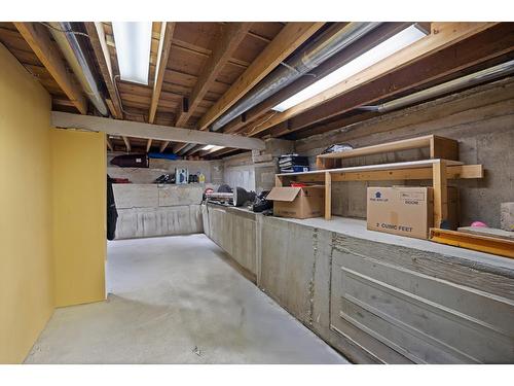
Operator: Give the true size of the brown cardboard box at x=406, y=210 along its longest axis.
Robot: 0.50 m.
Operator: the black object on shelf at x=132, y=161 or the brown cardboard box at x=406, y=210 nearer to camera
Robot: The brown cardboard box.
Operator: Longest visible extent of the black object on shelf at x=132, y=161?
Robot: 0.68 m.
